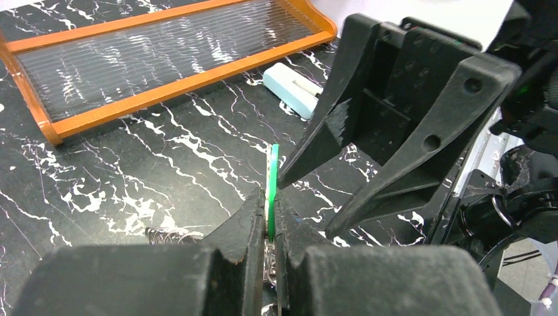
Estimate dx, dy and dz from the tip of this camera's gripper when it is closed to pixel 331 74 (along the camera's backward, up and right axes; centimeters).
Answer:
(-3.8, 7.4, 4.1)

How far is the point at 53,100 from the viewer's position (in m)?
0.36

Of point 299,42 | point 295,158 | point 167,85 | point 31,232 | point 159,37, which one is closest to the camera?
point 295,158

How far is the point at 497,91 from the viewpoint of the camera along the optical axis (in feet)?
0.42

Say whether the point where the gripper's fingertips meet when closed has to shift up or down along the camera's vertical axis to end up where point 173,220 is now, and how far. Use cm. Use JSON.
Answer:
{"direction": "down", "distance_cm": 4.9}

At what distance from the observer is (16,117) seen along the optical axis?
1.140 ft

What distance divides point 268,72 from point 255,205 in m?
0.36

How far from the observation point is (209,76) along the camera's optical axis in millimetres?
418

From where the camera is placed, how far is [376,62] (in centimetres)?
18.3

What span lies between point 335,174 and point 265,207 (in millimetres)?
283

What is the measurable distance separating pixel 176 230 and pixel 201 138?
0.13 metres

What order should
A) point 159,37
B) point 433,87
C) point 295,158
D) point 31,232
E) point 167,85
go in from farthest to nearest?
point 159,37
point 167,85
point 31,232
point 295,158
point 433,87

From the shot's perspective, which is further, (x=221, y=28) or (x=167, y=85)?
(x=221, y=28)

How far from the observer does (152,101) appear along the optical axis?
1.228ft

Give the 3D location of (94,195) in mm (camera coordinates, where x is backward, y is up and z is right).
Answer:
(-312, -39, -199)

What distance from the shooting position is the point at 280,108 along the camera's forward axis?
1.444 ft

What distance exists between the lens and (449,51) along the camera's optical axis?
0.15 m

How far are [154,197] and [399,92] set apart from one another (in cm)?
27.4

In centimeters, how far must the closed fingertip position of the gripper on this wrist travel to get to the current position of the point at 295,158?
4.9

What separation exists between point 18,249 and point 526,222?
50.9cm

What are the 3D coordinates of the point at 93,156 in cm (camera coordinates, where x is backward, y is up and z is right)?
(-33.8, 0.5, -21.7)

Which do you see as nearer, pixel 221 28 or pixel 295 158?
pixel 295 158

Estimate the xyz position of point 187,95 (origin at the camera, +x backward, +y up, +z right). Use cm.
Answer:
(-42.0, 9.6, -12.7)

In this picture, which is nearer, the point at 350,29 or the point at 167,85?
the point at 350,29

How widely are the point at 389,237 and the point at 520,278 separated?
0.571ft

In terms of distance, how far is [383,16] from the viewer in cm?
55.2

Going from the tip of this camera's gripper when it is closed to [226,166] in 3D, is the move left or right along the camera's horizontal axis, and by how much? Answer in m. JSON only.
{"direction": "left", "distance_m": 0.059}
